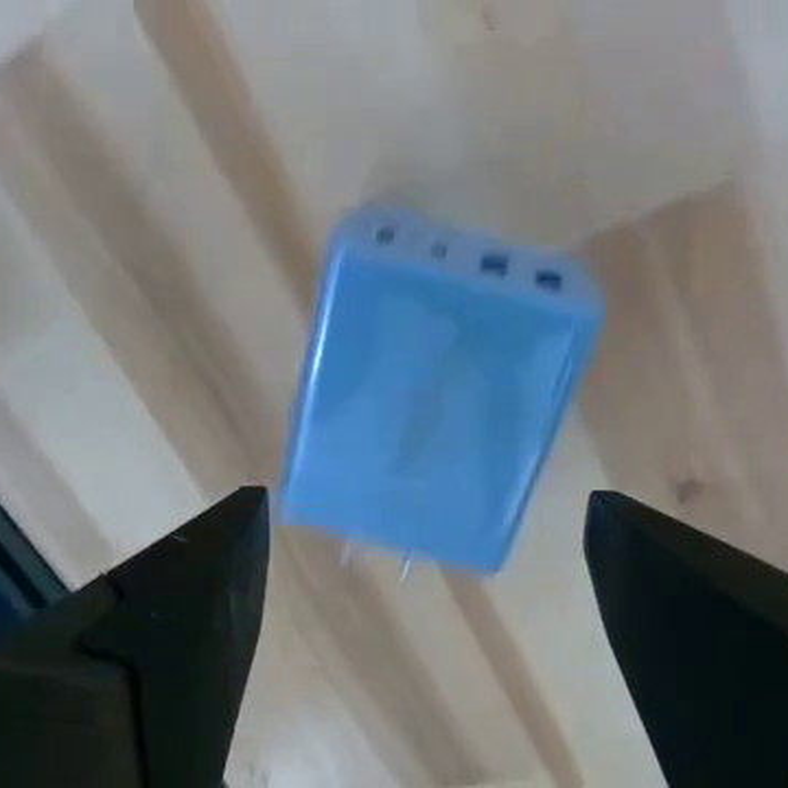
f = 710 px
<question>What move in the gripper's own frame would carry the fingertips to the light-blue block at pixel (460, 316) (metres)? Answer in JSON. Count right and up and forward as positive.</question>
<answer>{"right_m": 0.004, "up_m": 0.030, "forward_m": 0.009}</answer>
